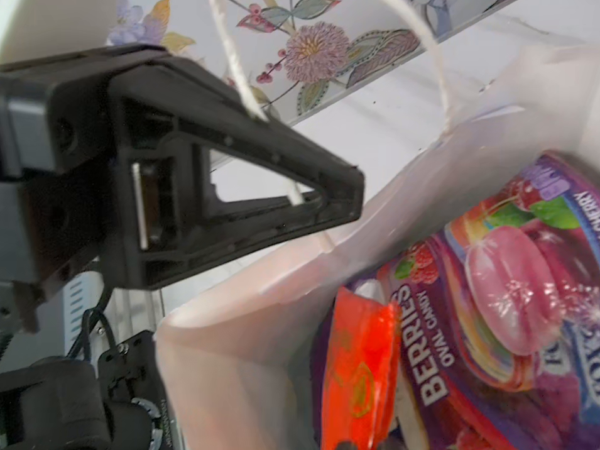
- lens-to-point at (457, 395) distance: 16 centimetres.
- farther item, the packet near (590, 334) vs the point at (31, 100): The packet near (590, 334).
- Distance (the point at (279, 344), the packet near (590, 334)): 14 centimetres.
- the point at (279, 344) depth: 22 centimetres.
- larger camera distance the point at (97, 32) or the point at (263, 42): The point at (263, 42).
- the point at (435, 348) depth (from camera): 17 centimetres.
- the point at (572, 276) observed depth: 14 centimetres.
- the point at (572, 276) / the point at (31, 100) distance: 17 centimetres.
